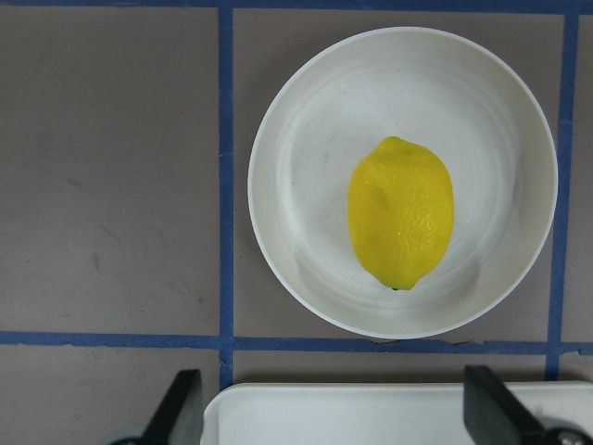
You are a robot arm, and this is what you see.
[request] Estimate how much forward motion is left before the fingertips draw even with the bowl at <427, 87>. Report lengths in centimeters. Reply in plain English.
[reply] In the pointing direction, the distance still to close between the jaws and the bowl at <427, 87> is 14.6cm.
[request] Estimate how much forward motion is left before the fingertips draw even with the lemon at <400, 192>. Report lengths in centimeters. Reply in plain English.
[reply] In the pointing direction, the distance still to close between the jaws and the lemon at <400, 192> is 8.5cm.
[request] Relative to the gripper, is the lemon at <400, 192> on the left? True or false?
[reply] false
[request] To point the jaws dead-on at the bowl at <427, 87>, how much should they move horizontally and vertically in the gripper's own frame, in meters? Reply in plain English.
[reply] The sideways and vertical offset from the gripper's axis to the bowl at <427, 87> is 0.075m to the right and 0.133m up.
